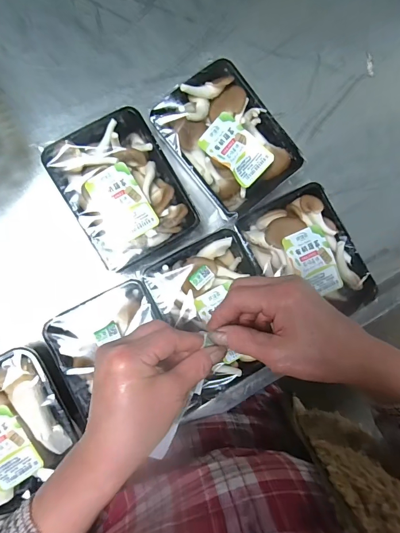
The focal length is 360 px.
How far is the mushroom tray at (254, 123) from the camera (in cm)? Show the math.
Endpoints: (180, 84), (266, 196)
Real size ~ 17.4 cm
Size in pixels = sqrt((266 - 180)**2 + (196 - 84)**2) = 141 px
Distance = focal length * real size / size in pixels = 360 * 17.4 / 141 = 44.4 cm
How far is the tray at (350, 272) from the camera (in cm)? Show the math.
Endpoints: (282, 195), (349, 315)
Real size ~ 16.7 cm
Size in pixels = sqrt((349 - 282)**2 + (315 - 195)**2) = 137 px
Distance = focal length * real size / size in pixels = 360 * 16.7 / 137 = 43.9 cm
